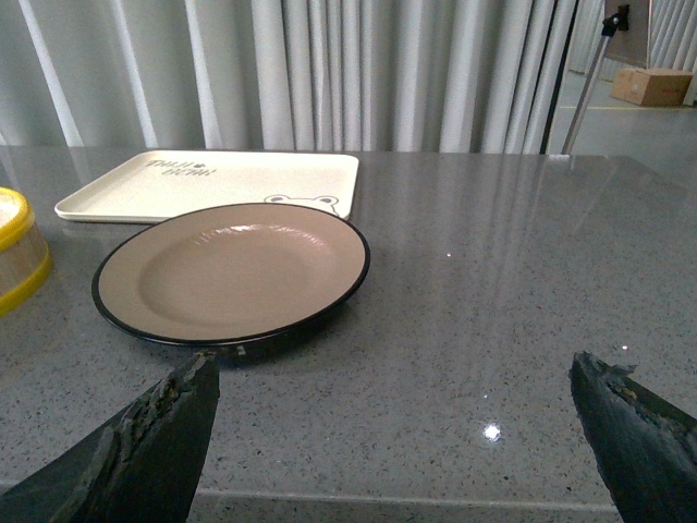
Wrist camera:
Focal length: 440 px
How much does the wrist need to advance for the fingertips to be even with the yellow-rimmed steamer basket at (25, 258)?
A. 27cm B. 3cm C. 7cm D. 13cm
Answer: A
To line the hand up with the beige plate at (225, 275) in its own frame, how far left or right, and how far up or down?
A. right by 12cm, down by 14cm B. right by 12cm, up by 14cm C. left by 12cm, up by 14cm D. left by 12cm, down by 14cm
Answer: D
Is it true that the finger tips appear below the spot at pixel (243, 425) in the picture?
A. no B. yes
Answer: A
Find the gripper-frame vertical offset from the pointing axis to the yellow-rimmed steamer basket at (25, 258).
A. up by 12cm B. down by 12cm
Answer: B
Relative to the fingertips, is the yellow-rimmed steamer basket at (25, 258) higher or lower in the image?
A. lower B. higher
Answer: B
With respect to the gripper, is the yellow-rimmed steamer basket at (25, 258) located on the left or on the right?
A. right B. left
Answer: B
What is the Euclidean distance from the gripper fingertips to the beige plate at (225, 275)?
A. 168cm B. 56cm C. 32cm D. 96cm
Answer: C
